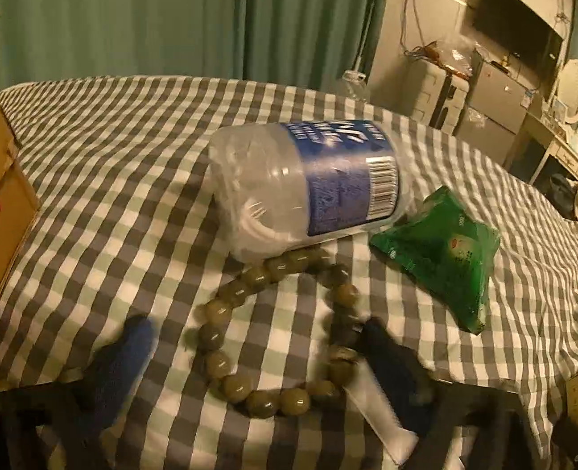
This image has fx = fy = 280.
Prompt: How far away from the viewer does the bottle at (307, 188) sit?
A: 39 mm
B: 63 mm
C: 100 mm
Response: C: 100 mm

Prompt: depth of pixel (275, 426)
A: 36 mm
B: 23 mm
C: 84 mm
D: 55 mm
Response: C: 84 mm

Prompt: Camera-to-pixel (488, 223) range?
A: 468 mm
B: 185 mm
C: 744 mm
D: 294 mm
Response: B: 185 mm

